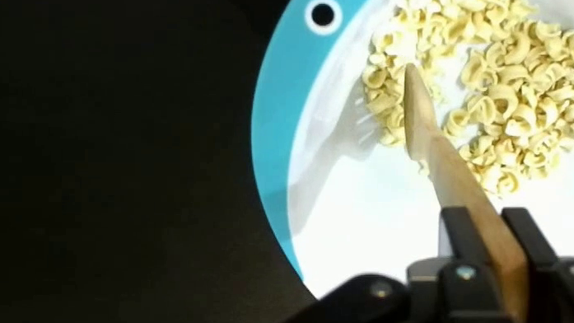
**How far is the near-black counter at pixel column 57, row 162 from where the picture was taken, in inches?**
approximately 17.2 inches

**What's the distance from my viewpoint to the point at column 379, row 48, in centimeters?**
approximately 39.6 centimeters

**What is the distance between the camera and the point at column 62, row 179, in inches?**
approximately 17.4 inches

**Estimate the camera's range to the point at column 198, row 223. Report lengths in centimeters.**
approximately 47.1 centimeters

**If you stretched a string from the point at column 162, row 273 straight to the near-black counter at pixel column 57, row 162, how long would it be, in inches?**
approximately 4.5 inches

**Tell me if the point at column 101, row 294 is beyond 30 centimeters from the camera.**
yes

